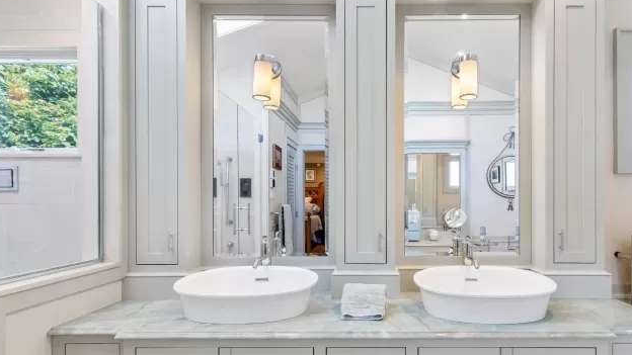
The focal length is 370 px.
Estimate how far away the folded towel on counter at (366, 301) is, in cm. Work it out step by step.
Edges: (340, 301), (386, 301)
True size ≈ 19.6 cm
Size in pixels = 386 - 340 = 46 px
Depth = focal length · true size / size in pixels = 370 · 19.6 / 46 = 157.7 cm
